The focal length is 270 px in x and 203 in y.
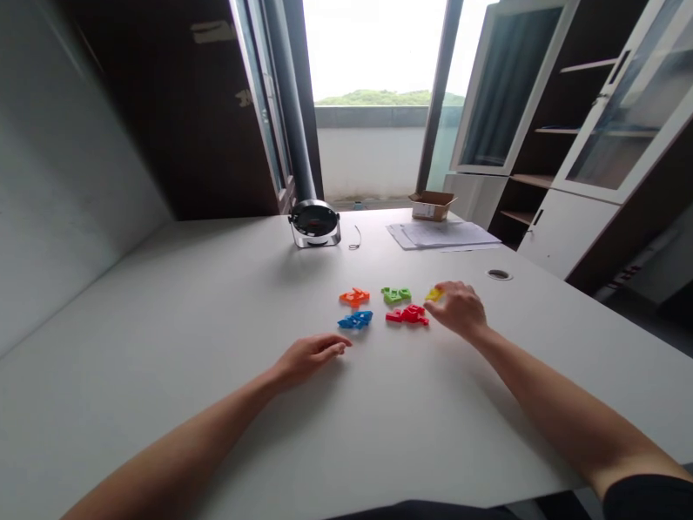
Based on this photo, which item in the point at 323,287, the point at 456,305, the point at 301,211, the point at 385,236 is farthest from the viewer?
the point at 385,236

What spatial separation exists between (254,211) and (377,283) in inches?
28.76

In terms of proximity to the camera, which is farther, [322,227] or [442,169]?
[442,169]

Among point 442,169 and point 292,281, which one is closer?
point 292,281

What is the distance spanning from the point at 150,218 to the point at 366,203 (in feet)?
8.075

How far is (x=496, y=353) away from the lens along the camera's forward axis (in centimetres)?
37.9

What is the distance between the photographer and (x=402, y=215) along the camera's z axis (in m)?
1.151

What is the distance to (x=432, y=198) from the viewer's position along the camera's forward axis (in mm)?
1078

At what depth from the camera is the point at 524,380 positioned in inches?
13.37

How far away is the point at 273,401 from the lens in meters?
0.358

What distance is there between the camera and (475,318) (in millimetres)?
435

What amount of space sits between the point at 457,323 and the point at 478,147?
206.2cm

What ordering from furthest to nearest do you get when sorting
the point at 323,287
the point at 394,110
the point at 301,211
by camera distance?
the point at 394,110 > the point at 301,211 > the point at 323,287

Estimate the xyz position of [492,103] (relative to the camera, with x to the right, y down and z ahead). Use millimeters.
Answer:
(886, -1249, 1727)

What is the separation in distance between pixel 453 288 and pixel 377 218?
27.58 inches

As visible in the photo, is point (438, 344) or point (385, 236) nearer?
point (438, 344)

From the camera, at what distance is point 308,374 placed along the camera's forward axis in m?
0.394

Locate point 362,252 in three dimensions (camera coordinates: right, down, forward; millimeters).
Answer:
(52, -29, 854)

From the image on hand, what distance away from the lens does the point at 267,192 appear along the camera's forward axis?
3.736ft

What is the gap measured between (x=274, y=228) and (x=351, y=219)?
11.73 inches

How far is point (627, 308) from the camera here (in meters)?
1.594

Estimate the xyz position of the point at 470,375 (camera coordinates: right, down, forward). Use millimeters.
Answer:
(206, 253, 420)

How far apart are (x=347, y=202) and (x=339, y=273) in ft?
9.057
